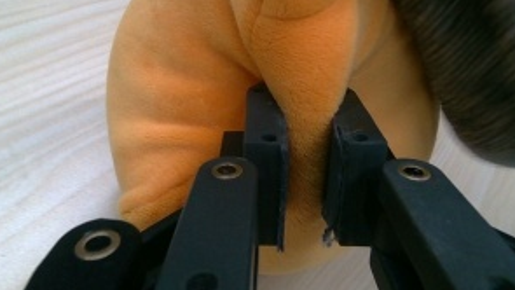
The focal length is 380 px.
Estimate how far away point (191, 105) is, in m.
0.100
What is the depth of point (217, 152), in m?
0.103
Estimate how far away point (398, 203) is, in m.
0.065
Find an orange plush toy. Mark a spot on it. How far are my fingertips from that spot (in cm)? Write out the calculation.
Where the fingertips would meet: pixel (297, 119), depth ≈ 11.4 cm
Orange plush toy: pixel (260, 4), depth ≈ 7.9 cm
Ahead = object depth − fingertip depth = 7.9 − 11.4 = -3.5 cm
Right of the fingertips ≈ -1.1 cm
Down from the fingertips ≈ -2.6 cm
Distance = √(ahead² + right² + down²) = √((-3.5)² + (-1.1)² + (-2.6)²) = 4.5 cm
